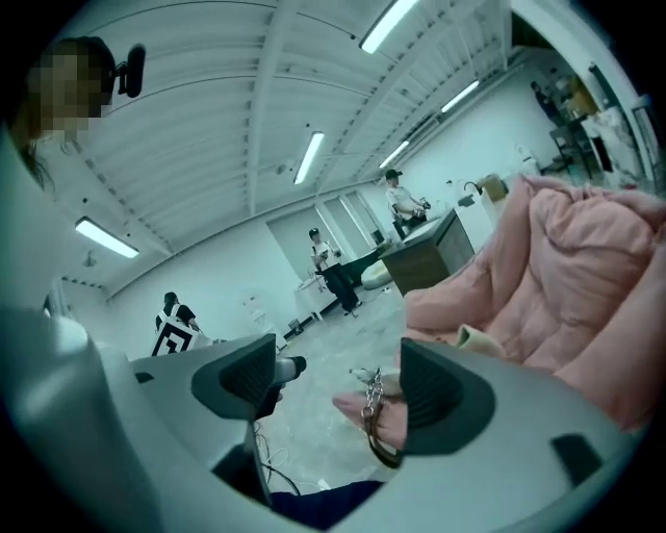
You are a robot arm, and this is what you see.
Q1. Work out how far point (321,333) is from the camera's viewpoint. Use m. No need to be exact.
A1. about 2.4 m

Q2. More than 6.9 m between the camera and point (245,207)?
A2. nope

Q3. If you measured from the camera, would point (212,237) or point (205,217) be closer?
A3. point (205,217)

